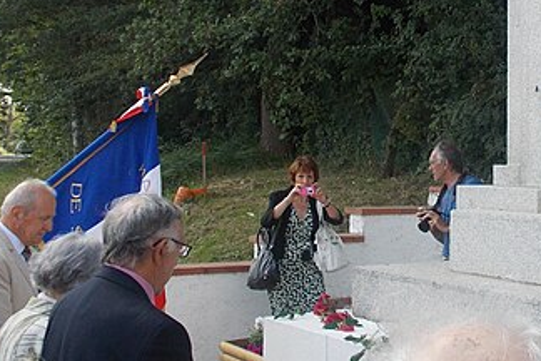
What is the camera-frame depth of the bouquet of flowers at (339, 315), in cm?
461.3
